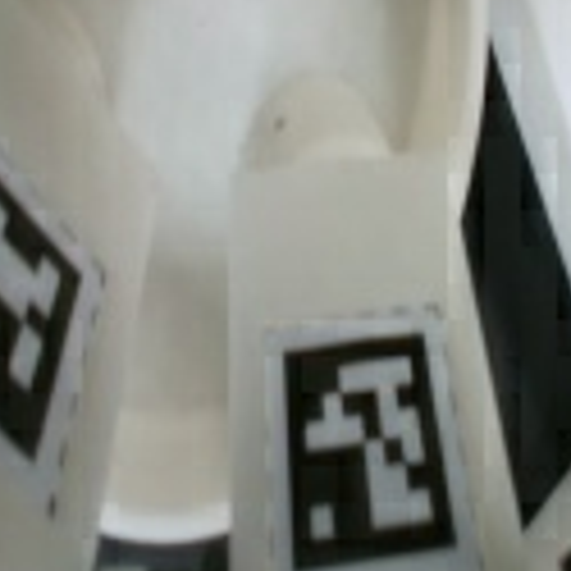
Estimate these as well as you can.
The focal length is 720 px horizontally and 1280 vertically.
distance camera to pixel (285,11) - 15cm
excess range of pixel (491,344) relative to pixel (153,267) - 6cm
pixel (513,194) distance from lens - 18cm
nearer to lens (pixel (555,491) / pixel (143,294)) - Pixel (143,294)
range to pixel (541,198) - 18cm
